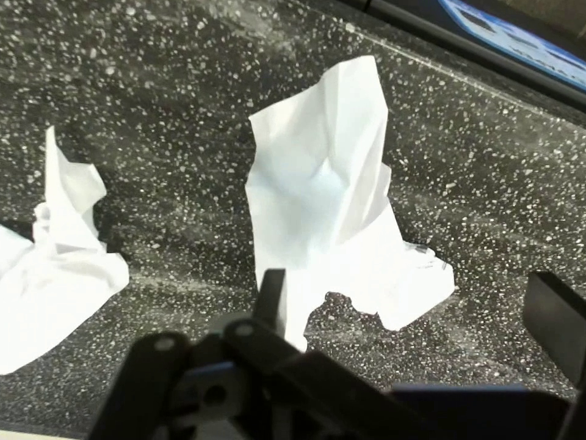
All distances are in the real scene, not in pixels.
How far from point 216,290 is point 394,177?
152 mm

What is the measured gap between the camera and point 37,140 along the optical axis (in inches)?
10.16

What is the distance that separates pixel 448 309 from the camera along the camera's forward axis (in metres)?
0.33

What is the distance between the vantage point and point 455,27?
0.40 m

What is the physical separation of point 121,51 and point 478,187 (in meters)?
0.21

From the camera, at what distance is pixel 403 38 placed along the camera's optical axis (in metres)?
0.22

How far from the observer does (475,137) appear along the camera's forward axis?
241 millimetres

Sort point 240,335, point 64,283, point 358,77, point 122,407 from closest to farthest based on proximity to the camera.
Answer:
point 122,407
point 240,335
point 358,77
point 64,283

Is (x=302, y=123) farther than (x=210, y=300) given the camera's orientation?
No

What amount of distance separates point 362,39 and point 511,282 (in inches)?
7.87

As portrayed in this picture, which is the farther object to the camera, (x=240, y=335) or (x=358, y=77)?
(x=358, y=77)

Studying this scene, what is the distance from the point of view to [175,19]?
0.703ft

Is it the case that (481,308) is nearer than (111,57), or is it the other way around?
(111,57)

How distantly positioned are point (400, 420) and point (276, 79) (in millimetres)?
189

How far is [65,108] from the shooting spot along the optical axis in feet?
0.80

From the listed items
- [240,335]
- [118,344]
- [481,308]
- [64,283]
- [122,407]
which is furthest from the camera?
[118,344]

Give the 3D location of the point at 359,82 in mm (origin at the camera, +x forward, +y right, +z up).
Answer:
(205, 31, 63)

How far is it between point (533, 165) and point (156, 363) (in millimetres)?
236

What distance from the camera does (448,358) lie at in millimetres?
363

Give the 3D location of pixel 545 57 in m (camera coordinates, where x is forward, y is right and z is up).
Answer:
(0.482, 0.281, 0.181)

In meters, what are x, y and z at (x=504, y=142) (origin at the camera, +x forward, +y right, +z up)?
(0.243, 0.118, 0.043)

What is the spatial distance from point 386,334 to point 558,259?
0.14 meters

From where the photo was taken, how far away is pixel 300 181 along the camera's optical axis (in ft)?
0.73
